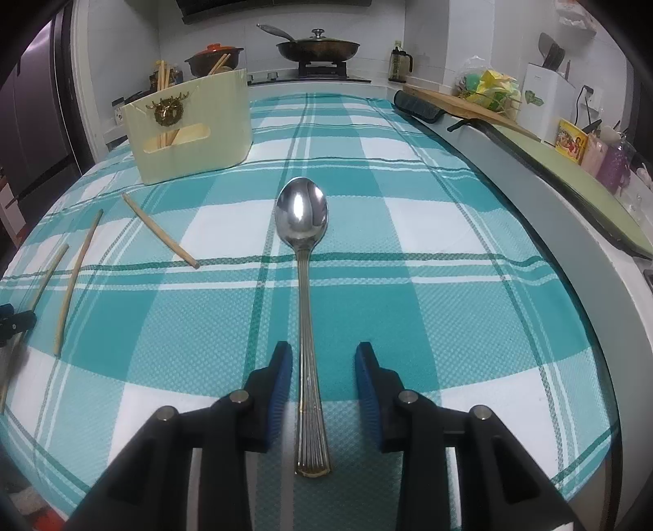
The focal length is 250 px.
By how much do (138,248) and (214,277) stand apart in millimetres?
99

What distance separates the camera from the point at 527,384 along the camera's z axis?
0.330 feet

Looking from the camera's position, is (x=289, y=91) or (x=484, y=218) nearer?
(x=484, y=218)

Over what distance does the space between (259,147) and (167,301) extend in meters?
0.264

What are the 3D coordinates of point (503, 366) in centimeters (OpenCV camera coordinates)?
(10.4, 4.8, 11.1)

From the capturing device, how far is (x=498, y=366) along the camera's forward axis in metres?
0.112

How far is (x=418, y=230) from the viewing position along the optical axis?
18.7cm

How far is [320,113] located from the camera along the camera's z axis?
45.1 cm

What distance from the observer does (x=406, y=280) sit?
0.506ft

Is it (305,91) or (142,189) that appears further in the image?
(305,91)

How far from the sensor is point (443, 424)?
0.066 m

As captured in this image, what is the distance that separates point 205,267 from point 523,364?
0.220 m

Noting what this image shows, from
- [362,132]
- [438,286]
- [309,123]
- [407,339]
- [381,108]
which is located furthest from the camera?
[381,108]

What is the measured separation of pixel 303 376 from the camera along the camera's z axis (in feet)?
0.375

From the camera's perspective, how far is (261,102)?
57.0cm

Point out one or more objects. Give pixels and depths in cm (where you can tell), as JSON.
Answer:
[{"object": "shiny steel spoon", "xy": [303, 254], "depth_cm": 16.7}, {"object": "small yellow box", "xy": [571, 137]}, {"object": "lidded dark pan", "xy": [318, 47]}, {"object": "white carton", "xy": [545, 95]}, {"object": "small brass antlered ornament", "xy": [167, 108], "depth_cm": 18.9}]

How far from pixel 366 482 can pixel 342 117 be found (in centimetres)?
53.5

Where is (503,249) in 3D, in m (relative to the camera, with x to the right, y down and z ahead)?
(0.156, -0.029, 0.175)
